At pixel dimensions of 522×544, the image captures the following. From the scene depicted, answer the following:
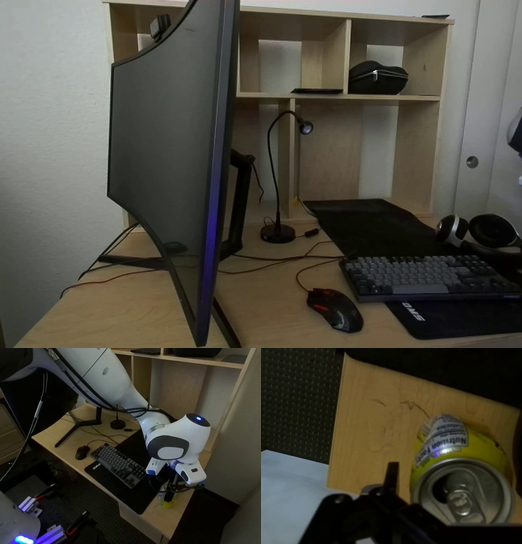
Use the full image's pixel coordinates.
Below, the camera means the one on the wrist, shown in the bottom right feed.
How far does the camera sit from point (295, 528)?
673 mm

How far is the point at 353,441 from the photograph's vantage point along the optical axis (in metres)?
0.248

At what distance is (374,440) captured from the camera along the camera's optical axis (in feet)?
0.799

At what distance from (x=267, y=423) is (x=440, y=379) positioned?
3.351ft

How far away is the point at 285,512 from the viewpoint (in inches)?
28.46

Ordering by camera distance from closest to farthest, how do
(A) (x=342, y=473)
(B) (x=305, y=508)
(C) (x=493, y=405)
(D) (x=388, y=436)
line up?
(C) (x=493, y=405) → (D) (x=388, y=436) → (A) (x=342, y=473) → (B) (x=305, y=508)

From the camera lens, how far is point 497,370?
0.203m

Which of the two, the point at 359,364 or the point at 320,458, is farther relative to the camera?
the point at 320,458

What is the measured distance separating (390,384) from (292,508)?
65.3cm

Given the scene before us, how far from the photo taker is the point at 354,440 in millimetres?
247

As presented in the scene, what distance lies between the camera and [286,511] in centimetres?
72.9

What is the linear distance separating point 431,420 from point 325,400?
85.3 cm

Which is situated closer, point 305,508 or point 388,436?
point 388,436

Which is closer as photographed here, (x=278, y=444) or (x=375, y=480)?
(x=375, y=480)

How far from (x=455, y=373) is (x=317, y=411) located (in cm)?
88.6

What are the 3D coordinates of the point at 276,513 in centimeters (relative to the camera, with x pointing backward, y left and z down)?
(-71.2, 32.6, 19.3)

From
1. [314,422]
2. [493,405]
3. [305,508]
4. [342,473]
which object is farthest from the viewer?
[314,422]

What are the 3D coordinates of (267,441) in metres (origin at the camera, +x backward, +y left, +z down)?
(-1.087, 0.534, -0.020)

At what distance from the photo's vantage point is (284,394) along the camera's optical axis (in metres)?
1.014

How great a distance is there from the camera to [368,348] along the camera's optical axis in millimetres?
216

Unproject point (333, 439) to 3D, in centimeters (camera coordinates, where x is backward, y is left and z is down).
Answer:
(-25.1, 5.9, -0.7)

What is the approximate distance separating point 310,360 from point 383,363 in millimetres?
843
